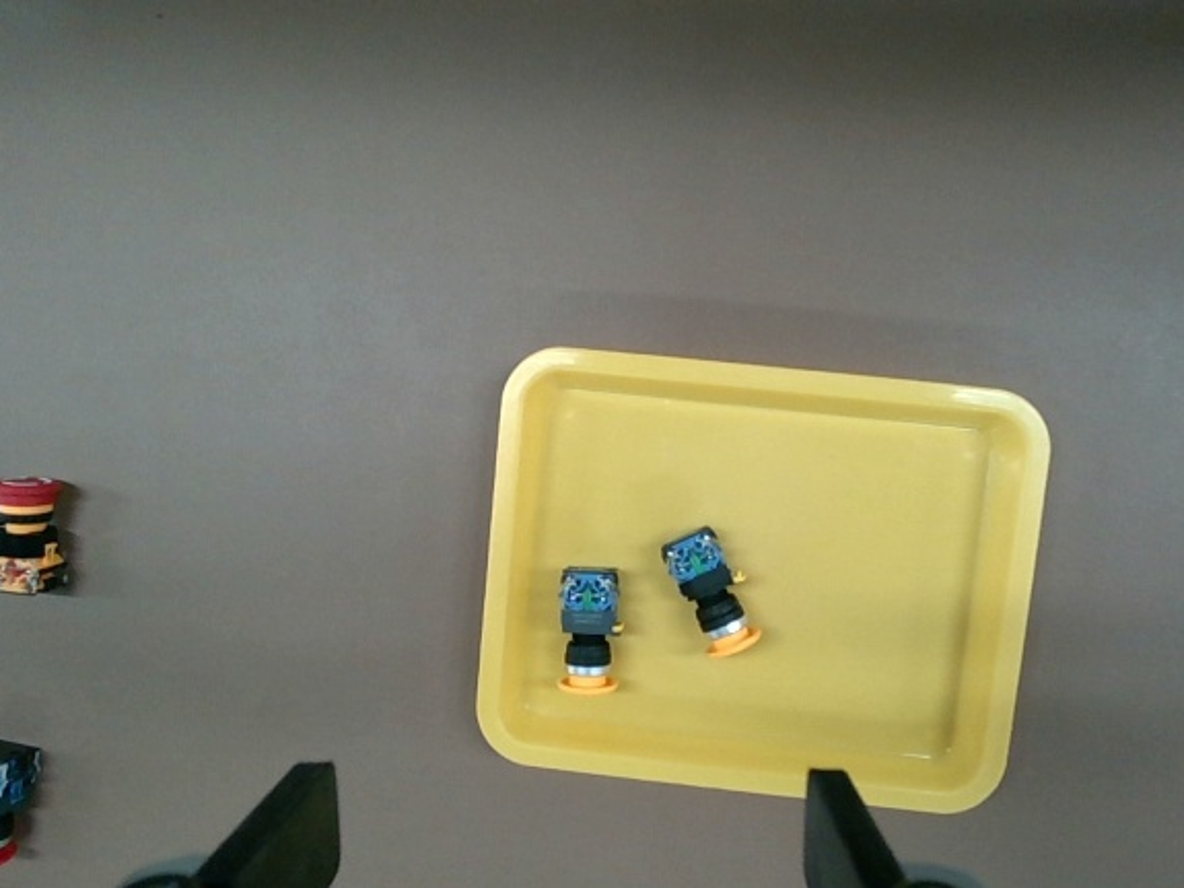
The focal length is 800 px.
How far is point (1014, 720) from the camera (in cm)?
50.9
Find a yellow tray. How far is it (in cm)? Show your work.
Position in the image: (872, 503)
Endpoints: (491, 552), (1027, 606)
Size in the image = sqrt((1027 - 491)**2 + (606 - 552)**2) = 539 px
Physical size ~ 32.8 cm
Depth = focal length * physical size / size in the image = 800 * 32.8 / 539 = 48.7 cm
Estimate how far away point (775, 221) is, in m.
0.496
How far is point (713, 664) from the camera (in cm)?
51.9
